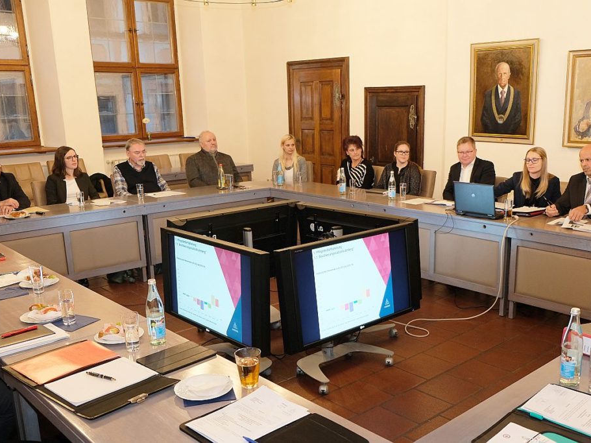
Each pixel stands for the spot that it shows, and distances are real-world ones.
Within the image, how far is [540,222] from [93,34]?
681cm

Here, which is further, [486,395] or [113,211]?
[113,211]

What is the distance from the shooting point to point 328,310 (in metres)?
2.91

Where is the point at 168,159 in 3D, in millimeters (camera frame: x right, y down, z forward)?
(-1941, -951, 8660)

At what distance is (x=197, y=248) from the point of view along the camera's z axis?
2.71 meters

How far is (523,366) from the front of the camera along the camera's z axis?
3550 mm

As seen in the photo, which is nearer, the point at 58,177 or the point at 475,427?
the point at 475,427

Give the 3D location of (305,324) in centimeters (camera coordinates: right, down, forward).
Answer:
(5, 51, 283)

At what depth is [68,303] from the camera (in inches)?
99.6

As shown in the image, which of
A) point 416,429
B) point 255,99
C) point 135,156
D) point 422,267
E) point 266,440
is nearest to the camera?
point 266,440

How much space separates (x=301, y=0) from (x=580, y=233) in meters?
5.89

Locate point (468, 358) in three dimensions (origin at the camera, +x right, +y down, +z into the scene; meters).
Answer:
(1.12, 0.88, 3.68)

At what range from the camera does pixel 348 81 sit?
7.94 metres

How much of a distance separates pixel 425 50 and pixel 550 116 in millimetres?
1747

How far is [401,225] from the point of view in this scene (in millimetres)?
3168

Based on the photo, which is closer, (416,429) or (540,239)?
(416,429)

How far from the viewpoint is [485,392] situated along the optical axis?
3.24 meters

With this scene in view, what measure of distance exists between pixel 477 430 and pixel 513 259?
2817mm

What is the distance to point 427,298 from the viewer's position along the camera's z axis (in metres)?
4.82

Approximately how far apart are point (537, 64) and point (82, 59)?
5.70m

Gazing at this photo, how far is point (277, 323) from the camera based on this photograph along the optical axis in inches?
161

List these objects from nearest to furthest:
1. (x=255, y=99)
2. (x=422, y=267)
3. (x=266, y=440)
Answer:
1. (x=266, y=440)
2. (x=422, y=267)
3. (x=255, y=99)

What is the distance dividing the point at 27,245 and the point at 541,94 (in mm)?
5224
